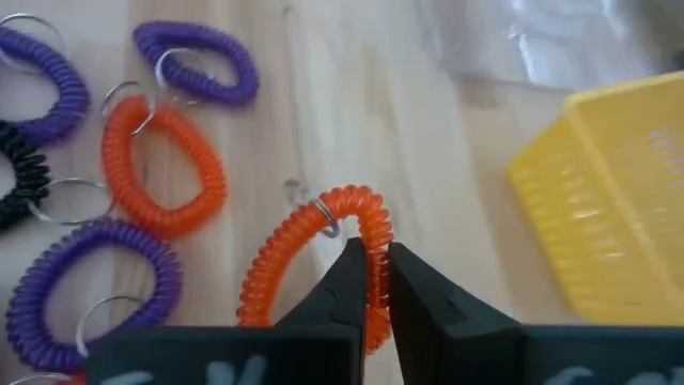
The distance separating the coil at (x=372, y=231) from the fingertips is 0.01 meters.
